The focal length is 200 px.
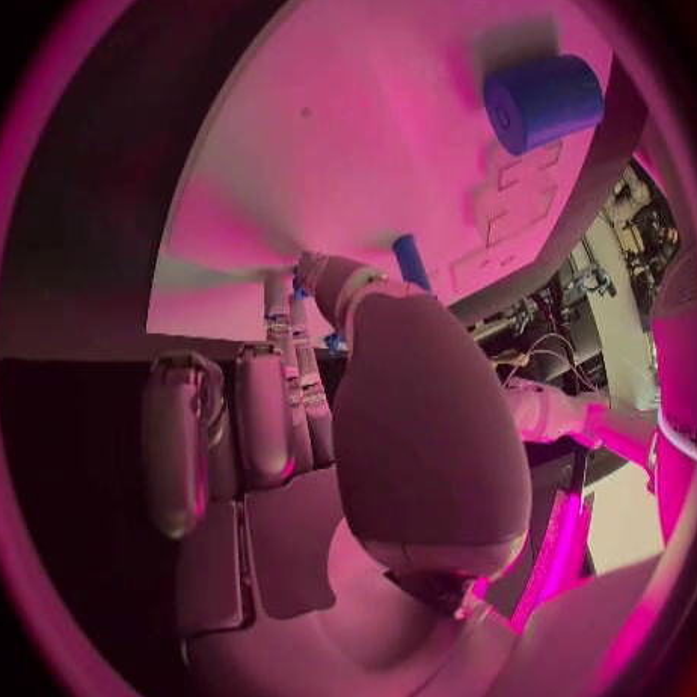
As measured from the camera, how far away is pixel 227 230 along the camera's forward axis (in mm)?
91

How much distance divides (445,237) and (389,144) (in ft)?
0.34

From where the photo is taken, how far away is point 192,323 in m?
0.15

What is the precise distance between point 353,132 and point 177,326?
0.18 m

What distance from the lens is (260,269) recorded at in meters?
0.13

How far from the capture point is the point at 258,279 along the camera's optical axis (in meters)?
0.14

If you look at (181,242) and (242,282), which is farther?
(242,282)

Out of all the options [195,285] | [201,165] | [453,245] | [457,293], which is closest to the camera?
[201,165]

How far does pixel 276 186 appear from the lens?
0.08 metres

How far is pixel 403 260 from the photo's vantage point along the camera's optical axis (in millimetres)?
127

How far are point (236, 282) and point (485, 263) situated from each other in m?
0.26

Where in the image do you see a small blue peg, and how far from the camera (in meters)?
[412, 261], 0.124 meters

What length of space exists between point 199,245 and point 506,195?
199 mm

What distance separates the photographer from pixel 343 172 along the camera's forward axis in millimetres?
87

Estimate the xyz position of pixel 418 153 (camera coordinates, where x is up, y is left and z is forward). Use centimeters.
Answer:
(8.3, -3.7, 8.5)

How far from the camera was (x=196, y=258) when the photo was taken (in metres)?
0.10

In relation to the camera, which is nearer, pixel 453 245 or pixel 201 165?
pixel 201 165

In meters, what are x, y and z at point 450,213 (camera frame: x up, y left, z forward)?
(0.083, -0.078, 0.131)
